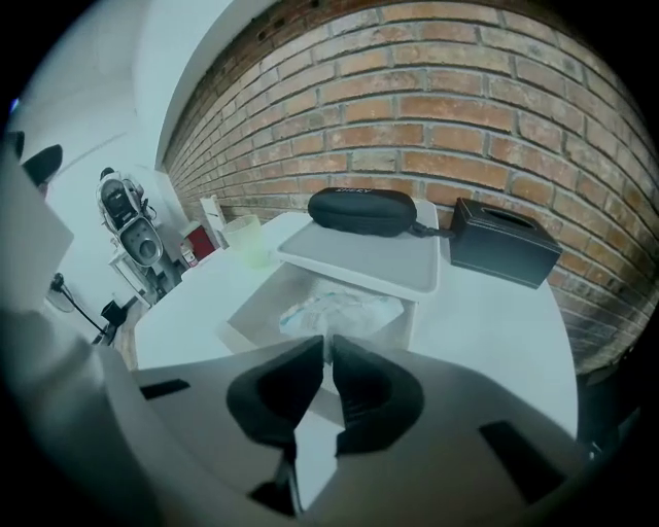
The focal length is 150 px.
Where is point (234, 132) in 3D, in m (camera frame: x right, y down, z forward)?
(-0.372, -0.511, 0.447)

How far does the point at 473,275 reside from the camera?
0.215 m

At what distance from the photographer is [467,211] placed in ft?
0.665

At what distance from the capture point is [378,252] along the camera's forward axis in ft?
0.565

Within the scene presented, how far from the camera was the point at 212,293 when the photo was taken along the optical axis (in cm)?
27.1

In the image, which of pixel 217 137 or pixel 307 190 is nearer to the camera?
pixel 307 190

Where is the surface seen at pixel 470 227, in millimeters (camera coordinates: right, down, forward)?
(218, -53, 189)

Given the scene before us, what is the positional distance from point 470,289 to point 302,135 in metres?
0.515

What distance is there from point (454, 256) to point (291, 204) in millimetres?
503

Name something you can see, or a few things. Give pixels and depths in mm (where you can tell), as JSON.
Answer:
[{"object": "tray", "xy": [404, 264], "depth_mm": 152}, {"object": "wad", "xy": [340, 307]}, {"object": "box", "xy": [252, 309], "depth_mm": 163}, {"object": "black case", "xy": [361, 211], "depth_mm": 181}]

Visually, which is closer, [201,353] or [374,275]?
[374,275]

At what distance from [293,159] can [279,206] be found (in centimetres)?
20.4

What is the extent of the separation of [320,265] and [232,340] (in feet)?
0.373

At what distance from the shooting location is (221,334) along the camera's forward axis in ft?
0.418

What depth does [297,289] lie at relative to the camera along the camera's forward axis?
21.2cm

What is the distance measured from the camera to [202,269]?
0.347 meters

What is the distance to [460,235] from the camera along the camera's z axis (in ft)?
0.692

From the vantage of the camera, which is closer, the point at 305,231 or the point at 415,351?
the point at 415,351
